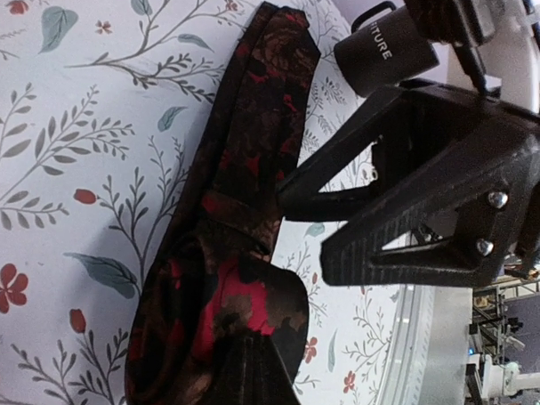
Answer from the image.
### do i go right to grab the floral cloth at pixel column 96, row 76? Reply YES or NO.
NO.

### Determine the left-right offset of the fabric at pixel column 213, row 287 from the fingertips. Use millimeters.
About 13 millimeters to the left, I think.

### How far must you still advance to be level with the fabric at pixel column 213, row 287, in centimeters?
About 0.6 centimeters along the axis.

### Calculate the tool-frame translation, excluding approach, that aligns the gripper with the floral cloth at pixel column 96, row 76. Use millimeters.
Move 75 millimeters to the left and 83 millimeters up.

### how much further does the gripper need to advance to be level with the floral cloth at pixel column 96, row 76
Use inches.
2.9 inches ahead.

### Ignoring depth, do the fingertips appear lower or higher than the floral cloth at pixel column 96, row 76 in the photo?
The fingertips are lower in the photo.

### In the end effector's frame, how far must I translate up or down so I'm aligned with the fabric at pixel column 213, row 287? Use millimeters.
The up/down offset of the fabric at pixel column 213, row 287 from the tool axis, in the gripper's frame, is 22 millimeters up.

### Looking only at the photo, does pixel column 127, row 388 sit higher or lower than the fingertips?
Pixel column 127, row 388 is lower in the photo.

